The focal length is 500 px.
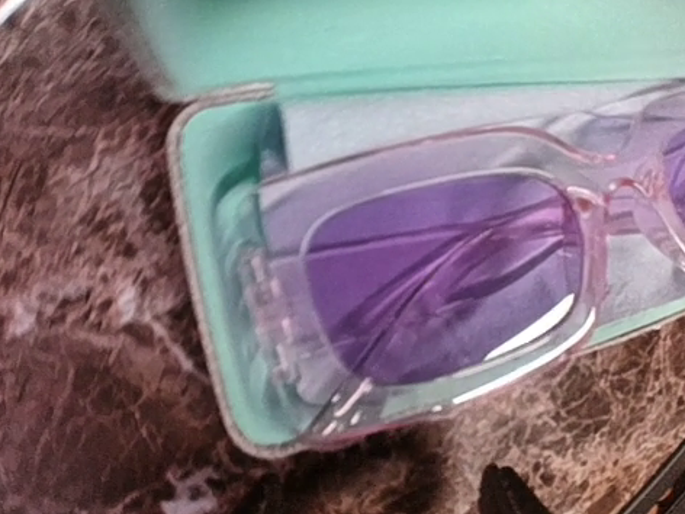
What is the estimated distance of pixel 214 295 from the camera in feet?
0.271

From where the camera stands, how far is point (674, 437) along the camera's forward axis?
0.123 m

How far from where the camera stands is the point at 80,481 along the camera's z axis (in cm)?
9.4

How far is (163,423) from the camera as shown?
0.321 feet

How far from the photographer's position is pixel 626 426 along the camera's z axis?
11.9 cm

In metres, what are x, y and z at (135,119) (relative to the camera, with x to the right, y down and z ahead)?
(-0.045, -0.029, 0.098)

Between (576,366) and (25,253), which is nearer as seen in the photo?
(25,253)

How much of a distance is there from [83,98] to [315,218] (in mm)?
62

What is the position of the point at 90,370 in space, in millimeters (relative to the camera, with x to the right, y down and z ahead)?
(-53, 24, 95)

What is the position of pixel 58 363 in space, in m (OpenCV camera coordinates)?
(-0.061, 0.023, 0.094)

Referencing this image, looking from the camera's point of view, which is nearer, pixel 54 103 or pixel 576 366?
pixel 54 103

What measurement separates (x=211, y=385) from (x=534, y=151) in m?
0.079

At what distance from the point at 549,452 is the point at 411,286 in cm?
7.1

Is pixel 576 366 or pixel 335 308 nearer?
pixel 335 308

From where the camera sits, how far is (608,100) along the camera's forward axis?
91mm

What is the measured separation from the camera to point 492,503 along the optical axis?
0.289ft

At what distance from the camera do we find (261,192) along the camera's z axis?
8.1cm

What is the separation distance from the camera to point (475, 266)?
0.081m

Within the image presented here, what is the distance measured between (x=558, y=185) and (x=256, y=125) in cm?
5.4

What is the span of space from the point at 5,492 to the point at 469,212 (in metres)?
0.119

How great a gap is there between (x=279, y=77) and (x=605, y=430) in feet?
0.392
